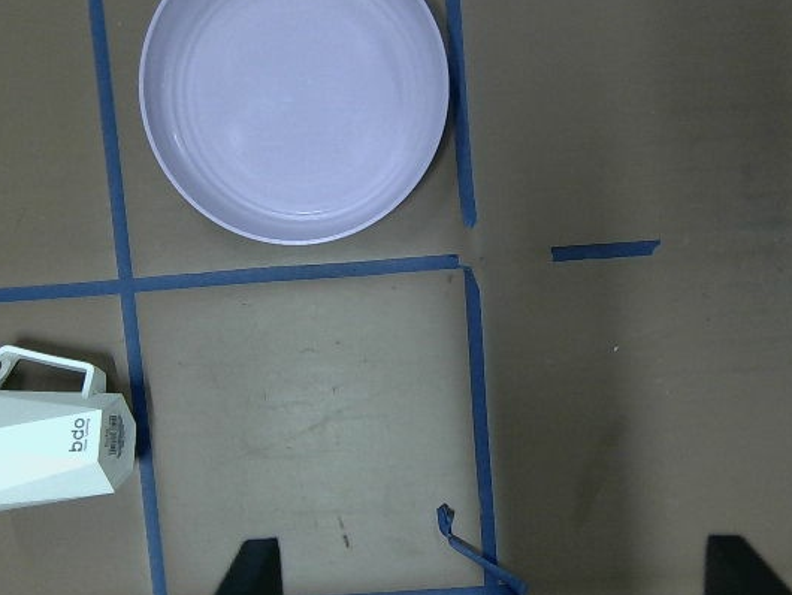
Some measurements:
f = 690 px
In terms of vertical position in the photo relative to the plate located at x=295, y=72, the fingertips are further down.
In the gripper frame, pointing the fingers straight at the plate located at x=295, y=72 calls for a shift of 4.4 inches left and 6.8 inches up.
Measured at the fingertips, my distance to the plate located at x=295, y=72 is 15.0 inches.
